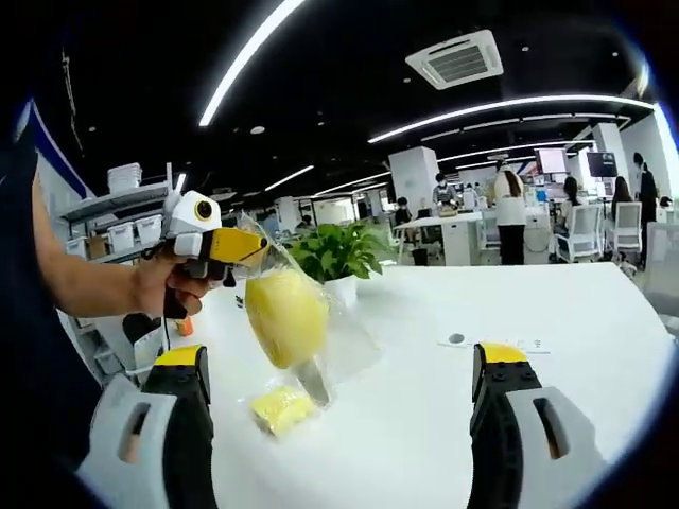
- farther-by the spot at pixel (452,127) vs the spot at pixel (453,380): 372.3 centimeters
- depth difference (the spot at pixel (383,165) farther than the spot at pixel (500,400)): 599.3 centimeters
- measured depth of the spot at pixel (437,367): 39.3 centimeters
